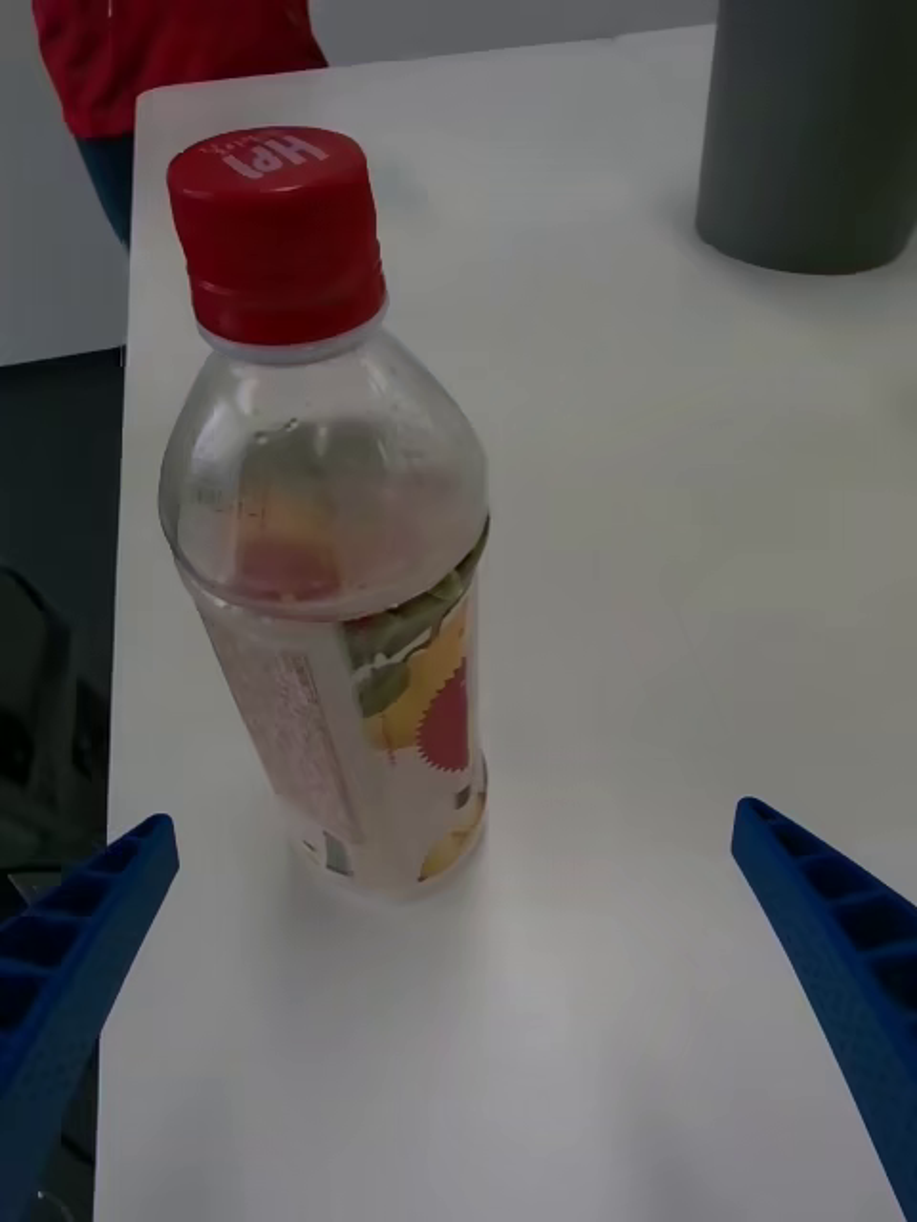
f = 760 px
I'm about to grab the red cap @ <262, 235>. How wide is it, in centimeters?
~2.8 centimeters
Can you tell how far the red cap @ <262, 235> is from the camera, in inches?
~4.0 inches
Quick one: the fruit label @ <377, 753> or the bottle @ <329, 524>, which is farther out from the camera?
The fruit label
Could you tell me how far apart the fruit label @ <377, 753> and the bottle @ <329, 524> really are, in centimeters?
~6.5 centimeters
